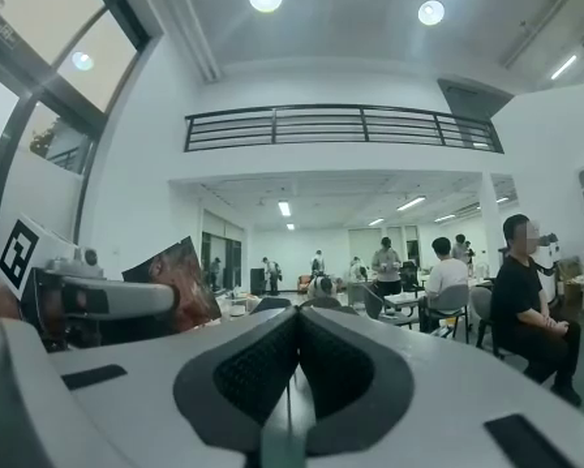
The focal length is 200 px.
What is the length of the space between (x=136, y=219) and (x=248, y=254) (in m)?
4.44

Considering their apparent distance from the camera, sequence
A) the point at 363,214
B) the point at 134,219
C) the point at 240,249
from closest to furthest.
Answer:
the point at 134,219
the point at 363,214
the point at 240,249

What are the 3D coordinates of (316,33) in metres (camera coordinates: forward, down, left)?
(2.797, -4.068, -0.477)

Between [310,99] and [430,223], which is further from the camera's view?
[430,223]

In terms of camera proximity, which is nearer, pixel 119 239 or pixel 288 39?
pixel 119 239

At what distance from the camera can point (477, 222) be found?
5375 mm

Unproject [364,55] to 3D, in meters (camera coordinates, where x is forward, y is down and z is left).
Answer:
(3.137, -3.893, -1.601)

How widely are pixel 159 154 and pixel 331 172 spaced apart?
2.79 meters

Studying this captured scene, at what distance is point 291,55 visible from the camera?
322.4 centimetres

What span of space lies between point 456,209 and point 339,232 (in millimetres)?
4565

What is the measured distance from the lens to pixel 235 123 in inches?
126.41

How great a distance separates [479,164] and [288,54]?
453.6 centimetres

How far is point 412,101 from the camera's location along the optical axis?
127.72 inches

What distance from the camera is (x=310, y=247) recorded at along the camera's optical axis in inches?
258.06

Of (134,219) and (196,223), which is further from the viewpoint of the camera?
(196,223)

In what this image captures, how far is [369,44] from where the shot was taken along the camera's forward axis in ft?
9.67

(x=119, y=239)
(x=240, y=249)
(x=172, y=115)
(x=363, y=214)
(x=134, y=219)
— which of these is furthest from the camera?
(x=240, y=249)

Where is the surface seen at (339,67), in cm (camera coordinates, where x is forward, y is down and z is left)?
(340.3, -370.1, -106.2)

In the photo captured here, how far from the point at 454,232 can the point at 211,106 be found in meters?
8.93

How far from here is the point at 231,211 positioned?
5583 millimetres

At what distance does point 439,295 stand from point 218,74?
5478 mm

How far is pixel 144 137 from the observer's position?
7.482 ft

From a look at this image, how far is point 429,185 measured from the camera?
423.8cm
